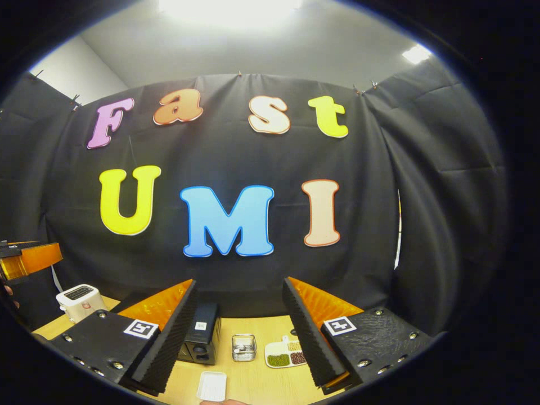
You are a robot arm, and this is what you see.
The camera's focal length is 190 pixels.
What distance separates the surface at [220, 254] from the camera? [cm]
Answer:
63.0
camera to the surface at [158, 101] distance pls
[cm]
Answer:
60.9
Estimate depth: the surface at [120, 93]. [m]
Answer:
0.538
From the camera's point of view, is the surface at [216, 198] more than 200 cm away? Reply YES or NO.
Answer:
NO
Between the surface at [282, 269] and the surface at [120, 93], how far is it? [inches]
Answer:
51.5
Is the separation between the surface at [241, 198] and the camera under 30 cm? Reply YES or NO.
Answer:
NO
